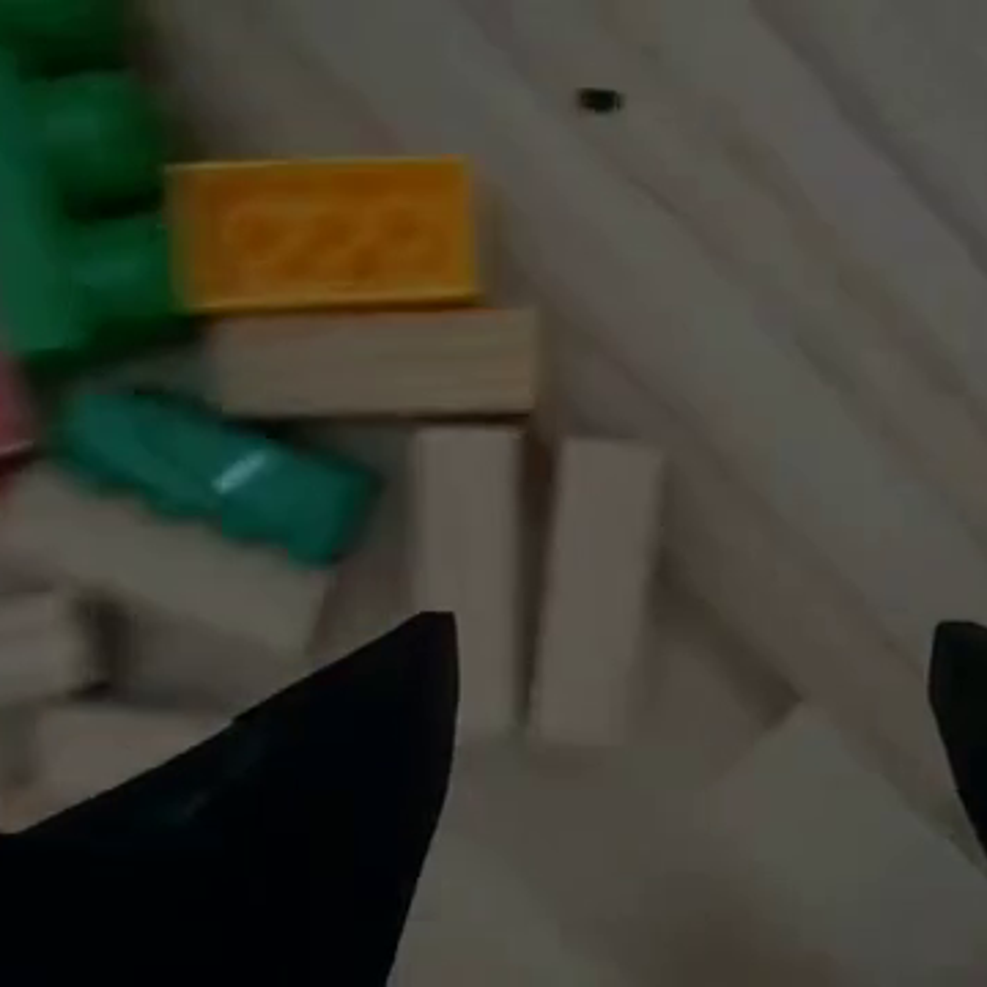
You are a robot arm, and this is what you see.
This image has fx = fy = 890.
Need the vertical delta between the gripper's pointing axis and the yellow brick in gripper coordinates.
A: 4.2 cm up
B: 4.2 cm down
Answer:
A
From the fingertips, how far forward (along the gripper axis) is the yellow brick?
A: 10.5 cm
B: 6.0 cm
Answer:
A
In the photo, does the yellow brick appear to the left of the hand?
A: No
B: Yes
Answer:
B
